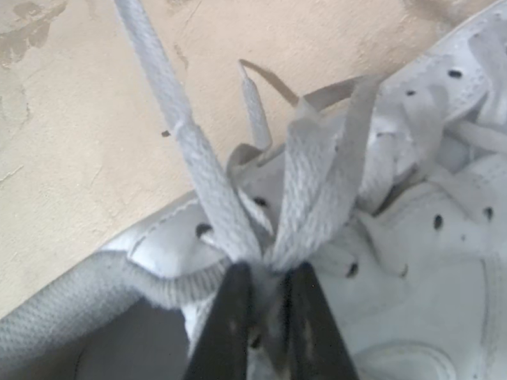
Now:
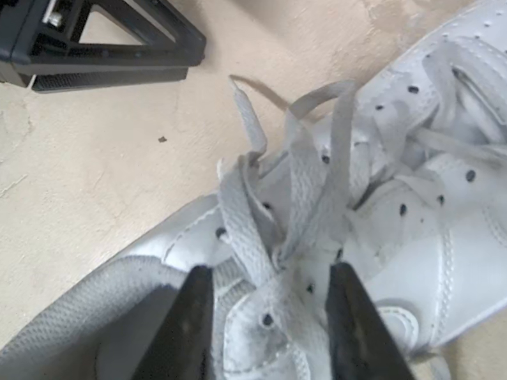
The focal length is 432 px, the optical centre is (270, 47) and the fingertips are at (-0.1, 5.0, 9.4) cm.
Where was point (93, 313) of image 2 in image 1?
[62, 321]
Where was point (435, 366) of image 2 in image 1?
out of view
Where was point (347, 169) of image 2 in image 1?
[361, 159]
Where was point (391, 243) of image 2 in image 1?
[422, 264]
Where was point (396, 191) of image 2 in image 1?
[430, 198]
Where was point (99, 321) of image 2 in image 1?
[70, 332]
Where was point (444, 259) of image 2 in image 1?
[491, 290]
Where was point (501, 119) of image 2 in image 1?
out of view
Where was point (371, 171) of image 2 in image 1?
[397, 169]
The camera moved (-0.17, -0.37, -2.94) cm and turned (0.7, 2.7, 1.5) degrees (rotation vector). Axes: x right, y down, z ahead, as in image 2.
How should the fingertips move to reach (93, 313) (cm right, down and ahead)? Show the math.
Match in image 1: (62, 321)
Lens distortion: small
Without the rotation = (62, 321) rotated by (-0.7, -2.7, -1.5) degrees = (42, 341)
Shift in x = 42 - 93 = -51 px
Pixels from centre = 42 - 270 = -228 px
Depth = (focal length * move right - pixels from centre * move ahead) / shift = (432 * (-0.17) - (-228) * (-2.94)) / (-51) = (-73.44 - 670.32) / (-51) = -743.76 / (-51) = 14.6 cm
Right of the camera ~ -6.0 cm
Down from the camera ~ 8.4 cm
Offset = (right, down, depth) - fingertips = (-6.0, 8.4, 14.6) - (-0.1, 5.0, 9.4) = (-5.9, 3.4, 5.2) cm
Would closing now pinch that exact spot? no
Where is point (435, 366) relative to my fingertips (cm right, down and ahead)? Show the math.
Match in image 1: out of view, so can't triangulate
Estimated depth ~ 17.1 cm
Right of the camera ~ 6.6 cm
Down from the camera ~ 11.8 cm
Offset = (right, down, depth) - fingertips = (6.6, 11.8, 17.1) - (-0.1, 5.0, 9.4) = (6.7, 6.8, 7.7) cm
Would closing now pinch that exact spot? no
